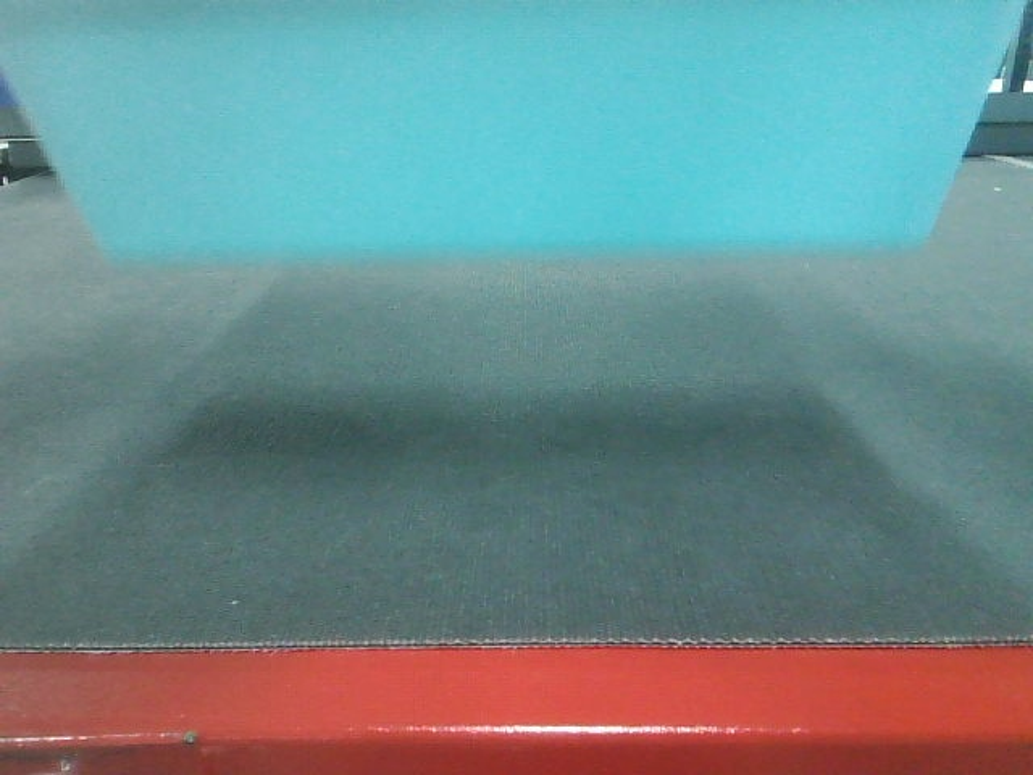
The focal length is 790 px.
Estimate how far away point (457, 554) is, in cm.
30.2
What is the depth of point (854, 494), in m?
0.331
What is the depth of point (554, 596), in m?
0.277
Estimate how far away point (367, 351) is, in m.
0.496
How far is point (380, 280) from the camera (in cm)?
63.3
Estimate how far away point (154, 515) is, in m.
0.333
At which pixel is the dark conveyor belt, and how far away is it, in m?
(761, 448), 0.372 m
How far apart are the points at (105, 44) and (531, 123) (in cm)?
13.2
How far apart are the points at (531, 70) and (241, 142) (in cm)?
9.9
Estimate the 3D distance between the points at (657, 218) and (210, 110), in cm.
15.1
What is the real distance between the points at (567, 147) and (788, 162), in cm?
7.2
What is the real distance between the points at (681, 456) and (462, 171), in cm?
17.2
